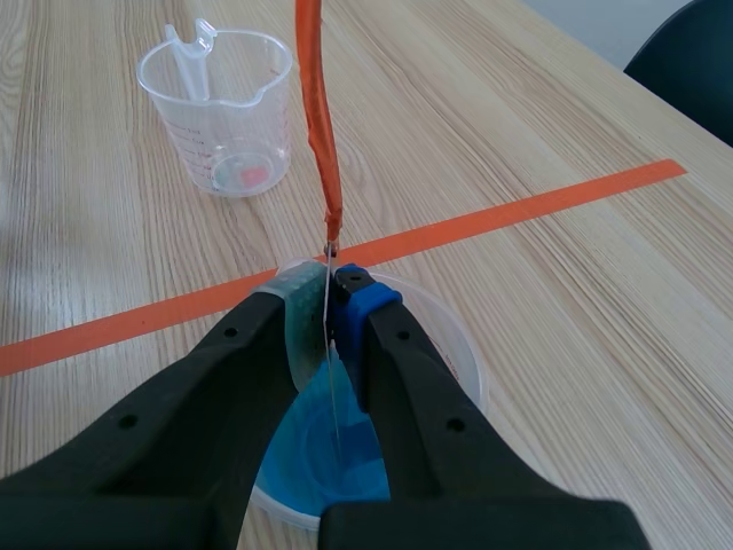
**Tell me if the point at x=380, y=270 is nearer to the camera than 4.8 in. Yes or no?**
No

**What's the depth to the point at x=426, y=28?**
Approximately 504 mm

